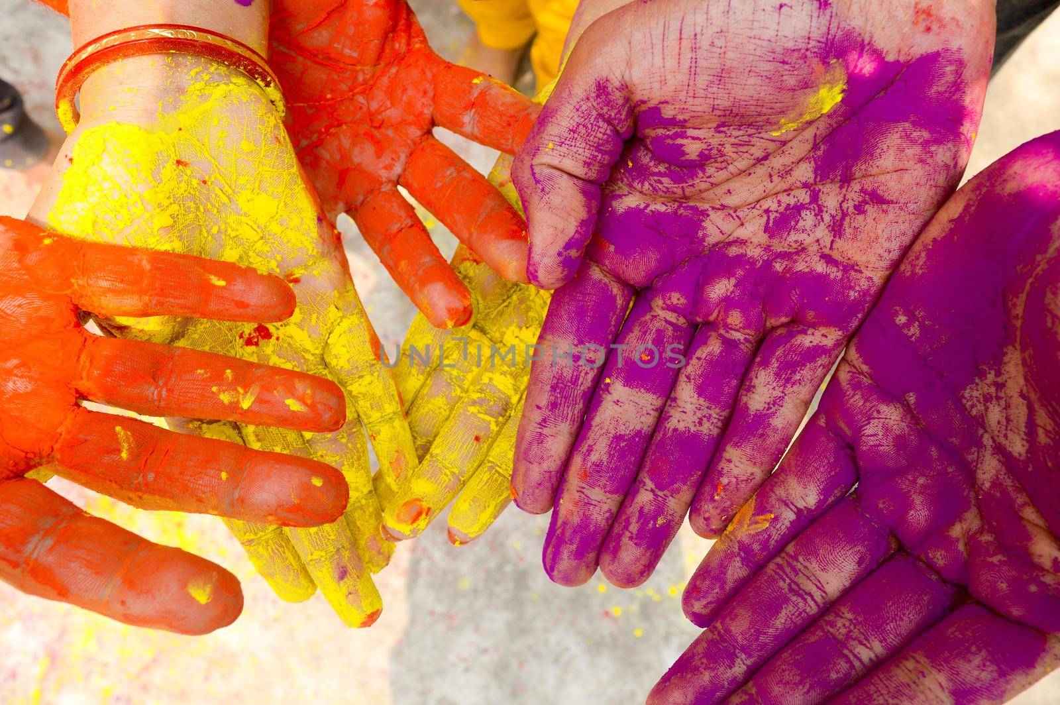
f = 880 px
1. How long do you think the red bangle bracelet is? Round it. Don't use digits.
Seven centimetres
